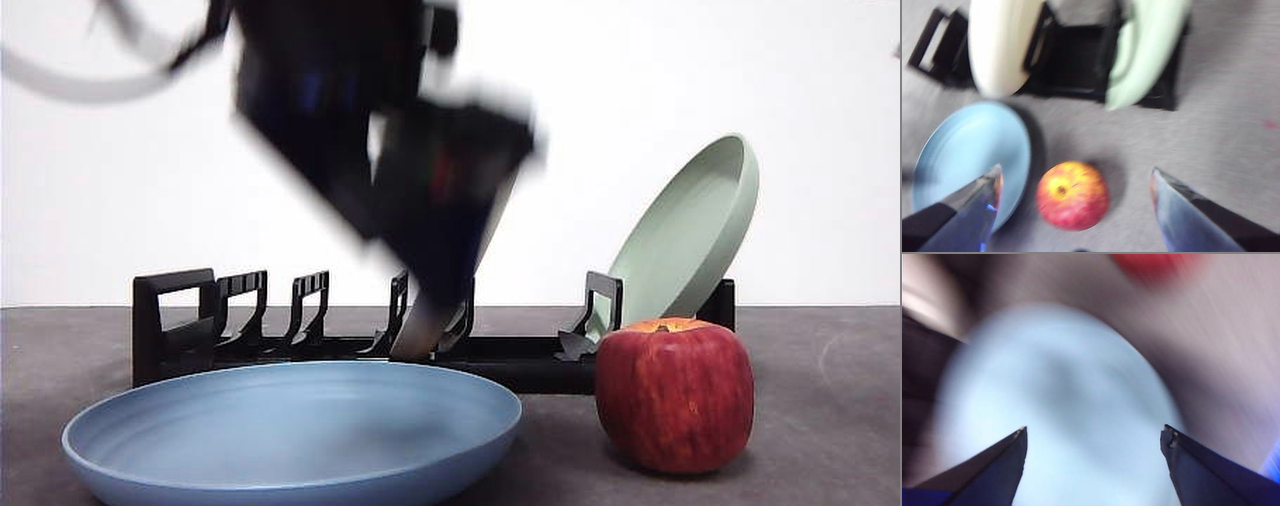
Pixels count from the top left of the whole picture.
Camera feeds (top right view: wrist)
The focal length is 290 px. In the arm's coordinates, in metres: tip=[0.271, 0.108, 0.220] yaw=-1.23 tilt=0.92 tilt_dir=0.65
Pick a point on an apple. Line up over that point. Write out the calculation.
Apple: pixel (1073, 195)
Spot straight below the gripper: (1150, 232)
Error right in the image ≈ -0.059 m
Error up in the image ≈ 0.027 m
Image right, in the arm's axes = (cos(yaw), sin(yaw)) = (cos(-1.23), sin(-1.23)) = (0.334, -0.942)
Image up, in the arm's axes = (-sin(yaw), cos(yaw)) = (0.942, 0.334)
Move = error right * image right + error up * image up = -0.059 * (0.334, -0.942) + 0.027 * (0.942, 0.334) = (0.006, 0.065) m
New position = tip + move = (0.271, 0.108) + (0.006, 0.065) = (0.277, 0.173) m
Length of the move = sqrt(0.006^2 + 0.065^2) = 0.065 m
Lined up to begin with (within 0.02 m)? 0.065 >= 0.02, so no
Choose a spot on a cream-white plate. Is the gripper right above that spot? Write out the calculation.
Cream-white plate: pixel (1003, 25)
Spot straight below the gripper: (1150, 232)
Error right in the image ≈ -0.096 m
Error up in the image ≈ 0.173 m
Image right, in the arm's axes = (cos(yaw), sin(yaw)) = (cos(-1.23), sin(-1.23)) = (0.334, -0.942)
Image up, in the arm's axes = (-sin(yaw), cos(yaw)) = (0.942, 0.334)
Move = error right * image right + error up * image up = -0.096 * (0.334, -0.942) + 0.173 * (0.942, 0.334) = (0.131, 0.148) m
New position = tip + move = (0.271, 0.108) + (0.131, 0.148) = (0.402, 0.256) m
Length of the move = sqrt(0.131^2 + 0.148^2) = 0.198 m
Lined up (within 0.02 m)? 0.198 >= 0.02, so no
